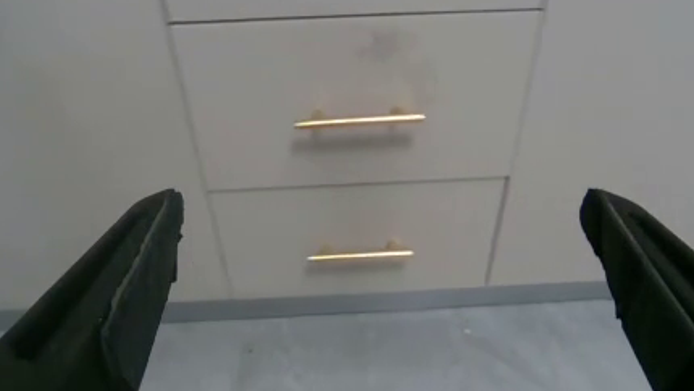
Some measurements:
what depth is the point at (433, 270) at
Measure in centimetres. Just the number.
85.1
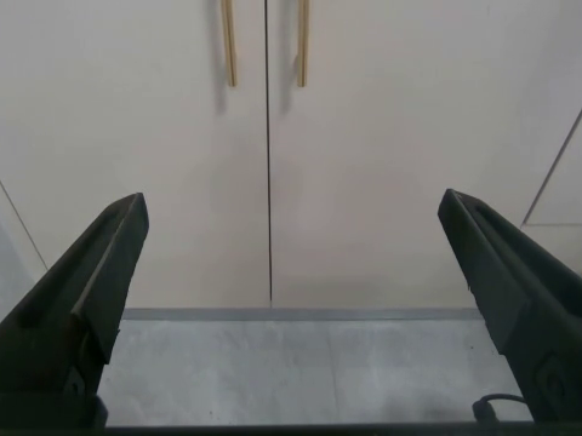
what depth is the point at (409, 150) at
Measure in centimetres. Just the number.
55.9
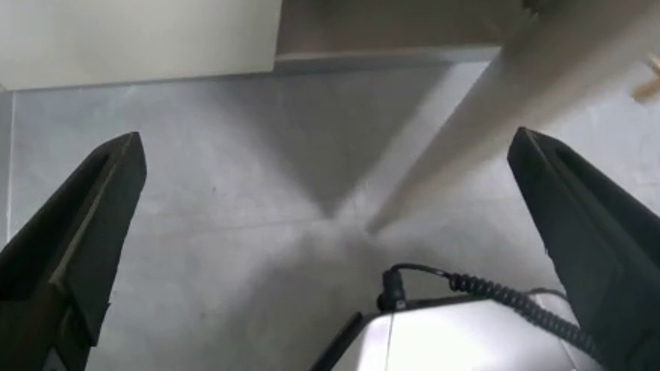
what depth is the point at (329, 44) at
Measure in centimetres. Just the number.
77.2
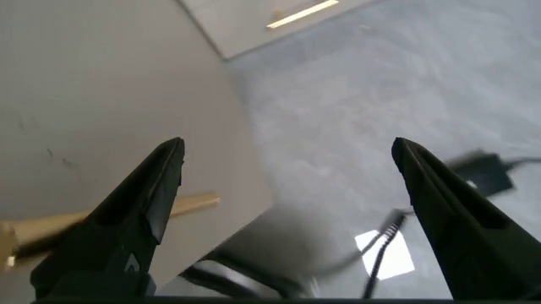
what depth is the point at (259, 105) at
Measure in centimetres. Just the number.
82.1
